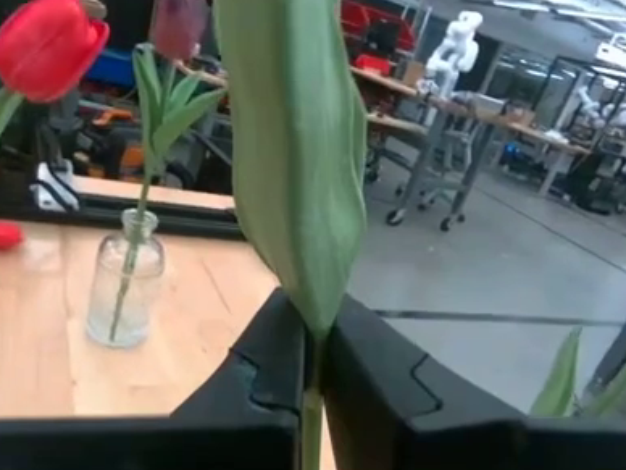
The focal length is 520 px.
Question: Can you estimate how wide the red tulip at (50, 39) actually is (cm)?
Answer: 4.3 cm

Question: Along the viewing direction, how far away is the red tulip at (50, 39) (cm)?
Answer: 20.3 cm

